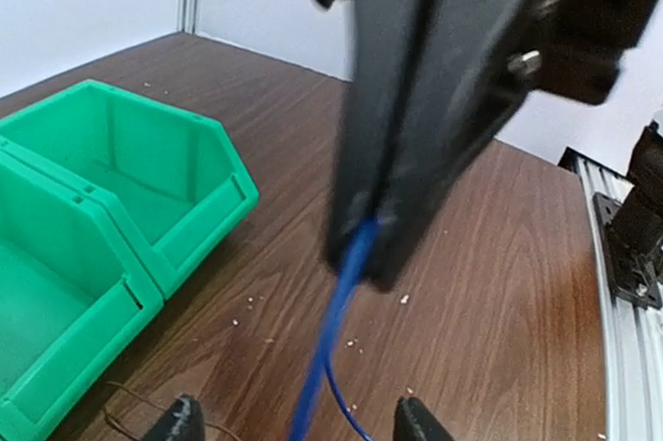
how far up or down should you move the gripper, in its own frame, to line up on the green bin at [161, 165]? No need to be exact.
The gripper should go 0.03 metres down.

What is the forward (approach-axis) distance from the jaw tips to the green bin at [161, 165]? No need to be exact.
0.26 metres.

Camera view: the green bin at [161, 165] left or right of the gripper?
That's left.

